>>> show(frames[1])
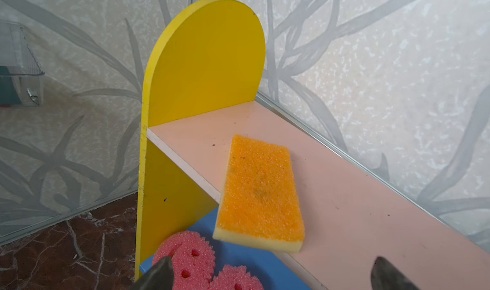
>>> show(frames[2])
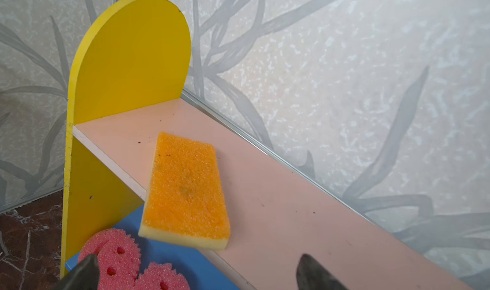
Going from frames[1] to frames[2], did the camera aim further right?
yes
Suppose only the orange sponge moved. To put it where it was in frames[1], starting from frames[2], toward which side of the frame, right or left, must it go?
right
